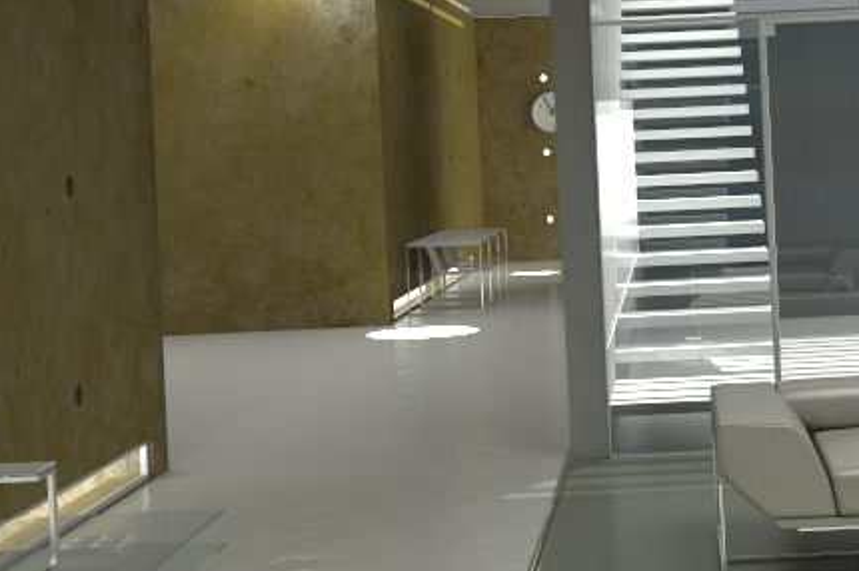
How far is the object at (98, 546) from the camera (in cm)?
566.9
